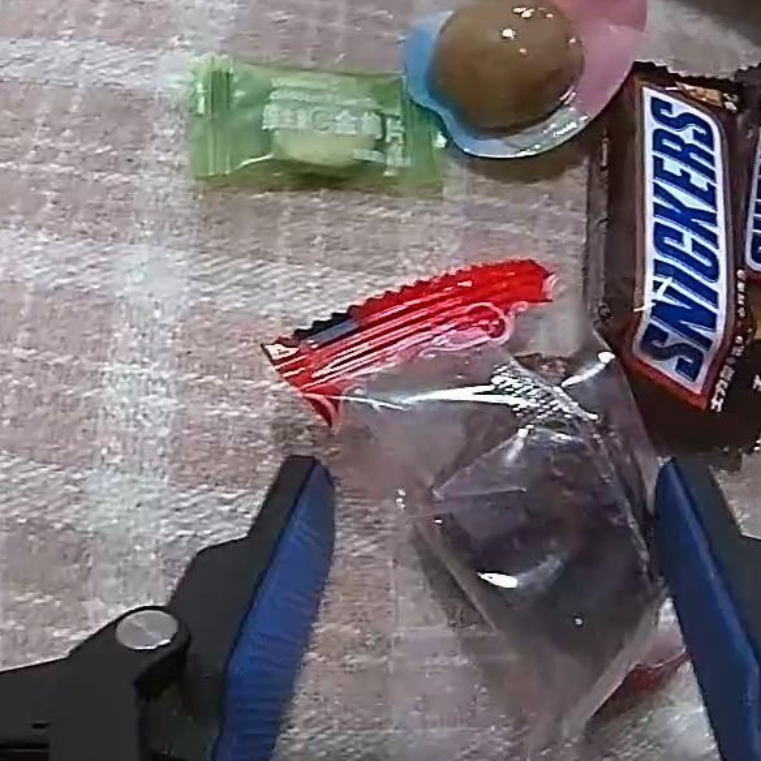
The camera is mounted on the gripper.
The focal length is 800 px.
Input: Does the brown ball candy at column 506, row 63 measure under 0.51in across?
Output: No.
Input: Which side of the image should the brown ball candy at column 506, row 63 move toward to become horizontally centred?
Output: Left.
